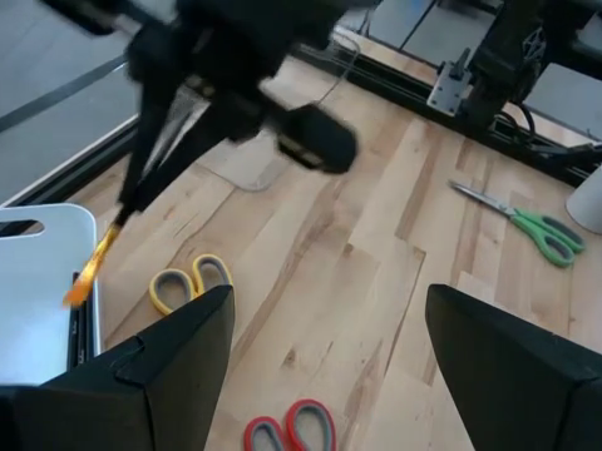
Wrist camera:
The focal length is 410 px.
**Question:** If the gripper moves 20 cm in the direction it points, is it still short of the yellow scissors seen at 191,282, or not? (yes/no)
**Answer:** Yes.

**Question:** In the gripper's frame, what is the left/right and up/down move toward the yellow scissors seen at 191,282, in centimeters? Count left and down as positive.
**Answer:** (+10.9, +11.9)

